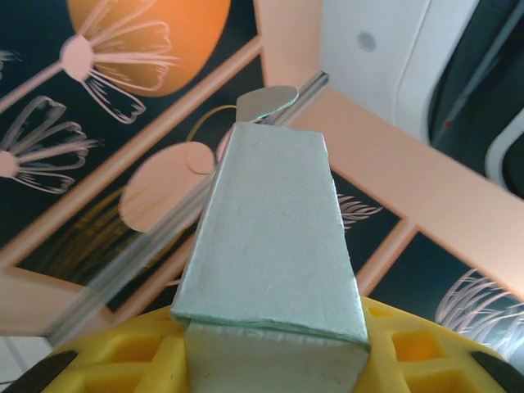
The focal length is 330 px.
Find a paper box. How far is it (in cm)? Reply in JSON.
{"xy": [268, 300], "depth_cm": 6.9}
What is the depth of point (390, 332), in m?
0.071
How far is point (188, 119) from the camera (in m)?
0.645
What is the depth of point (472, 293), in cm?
67.9
